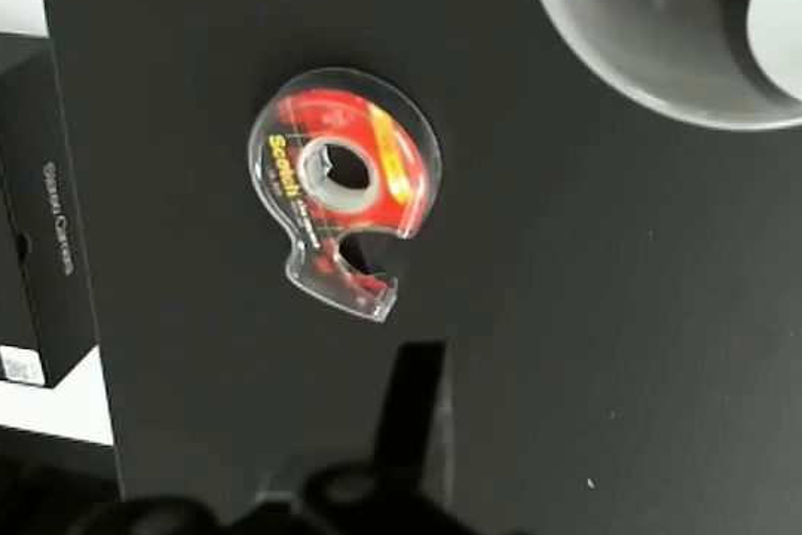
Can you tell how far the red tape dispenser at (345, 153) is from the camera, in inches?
about 15.2 in
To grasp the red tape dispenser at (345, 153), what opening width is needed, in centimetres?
about 6.4 cm
